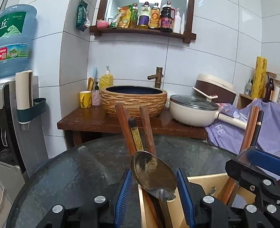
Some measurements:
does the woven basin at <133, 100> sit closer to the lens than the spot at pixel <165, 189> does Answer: No
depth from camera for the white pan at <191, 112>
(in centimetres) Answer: 69.2 centimetres
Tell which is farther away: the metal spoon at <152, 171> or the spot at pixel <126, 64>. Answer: The spot at pixel <126, 64>
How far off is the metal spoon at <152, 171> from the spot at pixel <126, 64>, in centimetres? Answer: 103.0 centimetres
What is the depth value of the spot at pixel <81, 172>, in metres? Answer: 0.364 metres
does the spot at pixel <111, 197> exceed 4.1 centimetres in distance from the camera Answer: Yes
